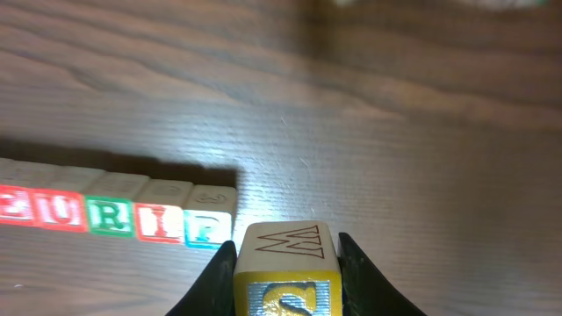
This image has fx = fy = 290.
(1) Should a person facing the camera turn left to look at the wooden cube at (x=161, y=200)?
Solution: No.
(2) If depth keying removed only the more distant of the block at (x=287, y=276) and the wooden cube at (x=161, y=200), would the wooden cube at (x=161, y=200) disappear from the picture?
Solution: Yes.
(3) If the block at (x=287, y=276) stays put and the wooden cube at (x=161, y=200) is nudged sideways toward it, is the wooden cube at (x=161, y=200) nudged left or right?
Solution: Right.
